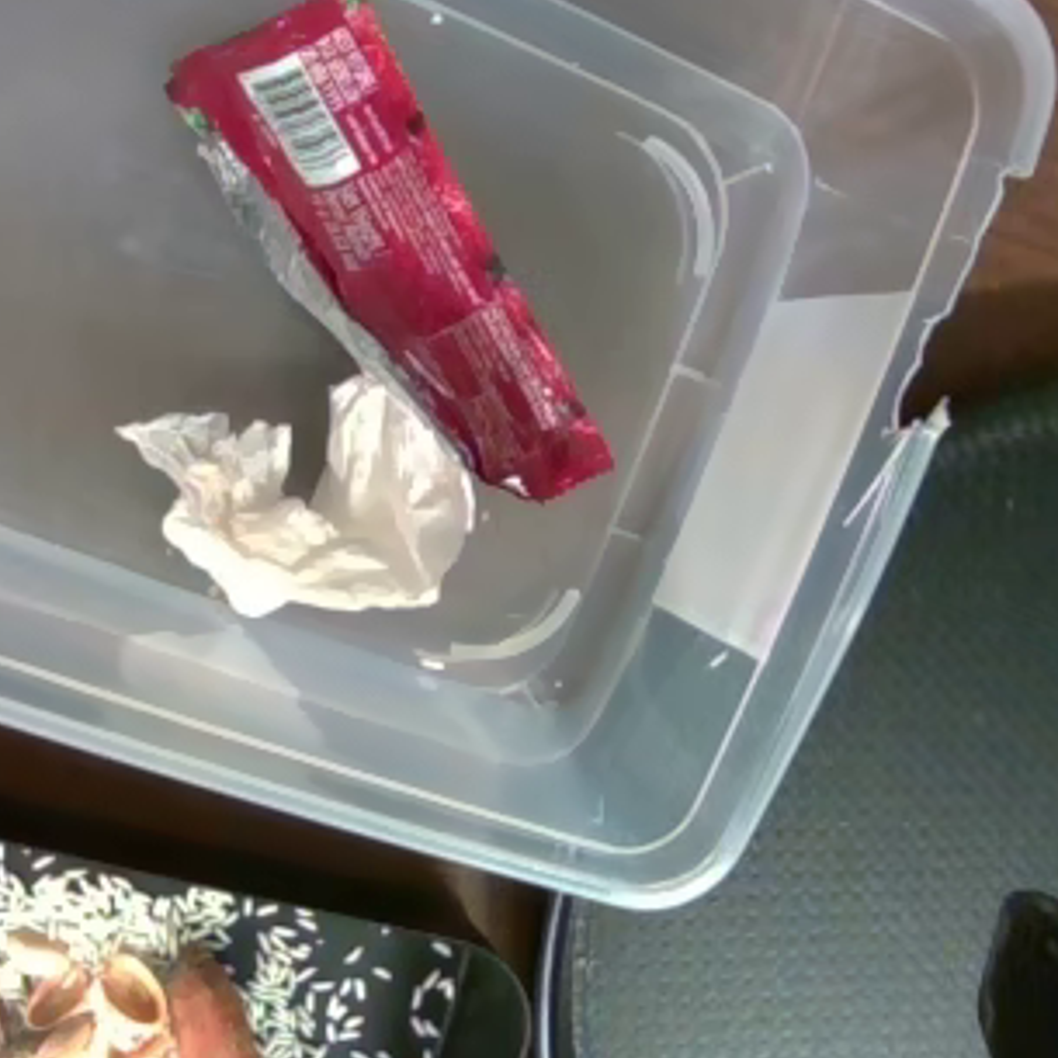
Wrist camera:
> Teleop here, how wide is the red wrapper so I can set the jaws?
44 mm
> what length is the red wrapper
127 mm
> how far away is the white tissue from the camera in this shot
273 mm
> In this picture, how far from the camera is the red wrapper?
270 mm
